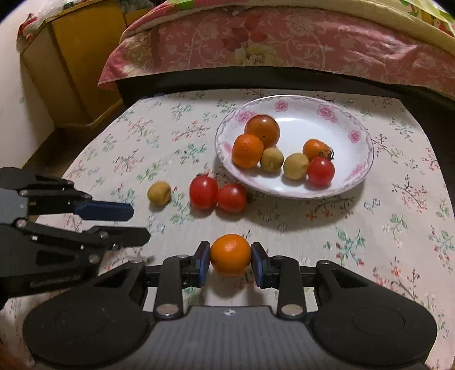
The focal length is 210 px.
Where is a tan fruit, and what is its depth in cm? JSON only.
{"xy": [159, 193], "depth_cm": 22.3}
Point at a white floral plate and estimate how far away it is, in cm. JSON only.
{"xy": [327, 130], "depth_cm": 25.2}
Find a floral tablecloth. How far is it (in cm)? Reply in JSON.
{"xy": [397, 256], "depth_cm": 15.0}
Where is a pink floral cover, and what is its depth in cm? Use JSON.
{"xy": [284, 42], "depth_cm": 27.2}
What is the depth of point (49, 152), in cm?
87.8
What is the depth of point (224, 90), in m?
0.363
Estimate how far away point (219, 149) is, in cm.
22.6
